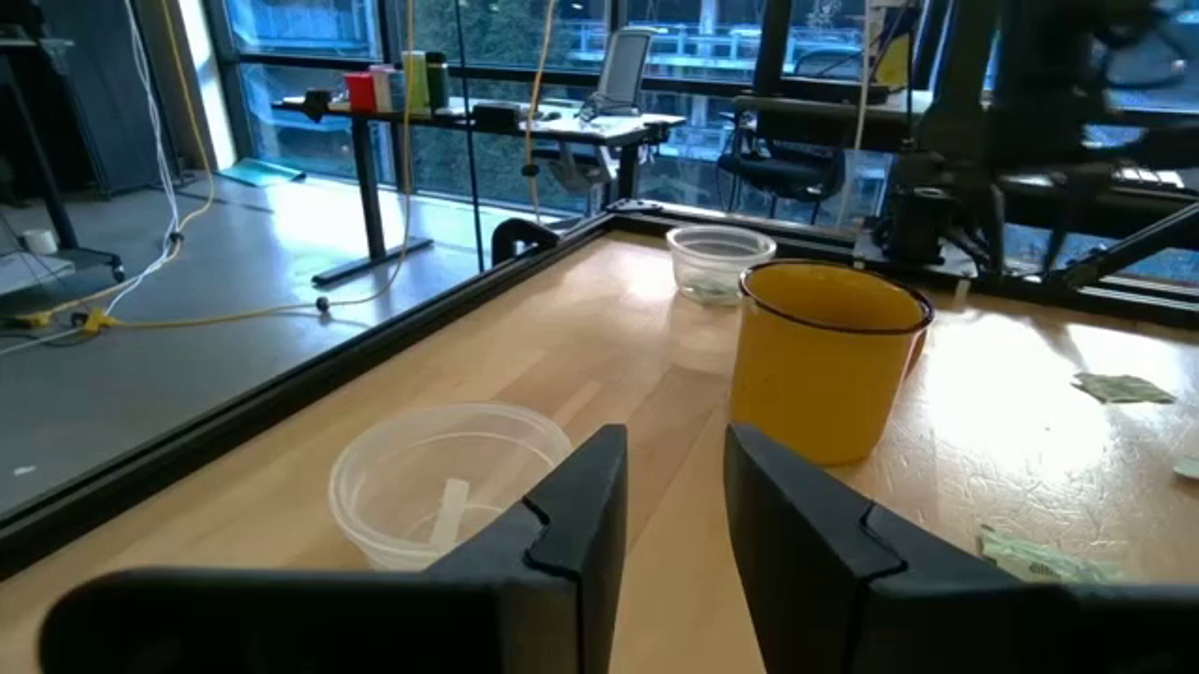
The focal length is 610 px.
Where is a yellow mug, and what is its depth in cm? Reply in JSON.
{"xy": [810, 377], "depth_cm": 33.8}
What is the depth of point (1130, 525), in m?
0.336
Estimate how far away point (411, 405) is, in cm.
40.9
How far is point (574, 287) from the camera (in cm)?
61.4
